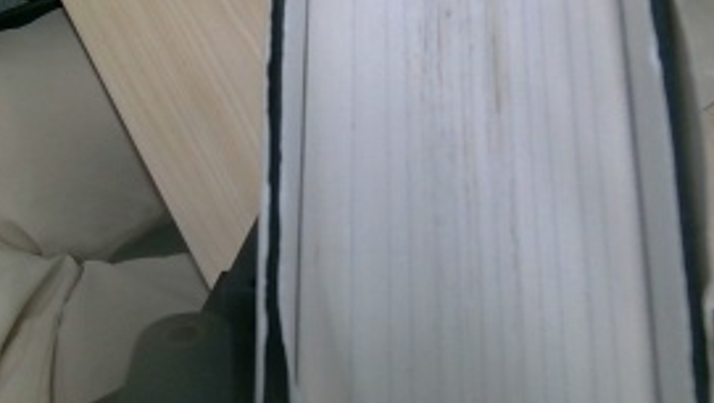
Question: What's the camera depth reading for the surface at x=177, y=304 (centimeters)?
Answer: 41.8

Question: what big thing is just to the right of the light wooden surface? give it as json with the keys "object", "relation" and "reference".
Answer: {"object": "thick book", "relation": "right of", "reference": "light wooden surface"}

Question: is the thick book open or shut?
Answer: the book is shut.

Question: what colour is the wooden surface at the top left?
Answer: it's a light tan colour.

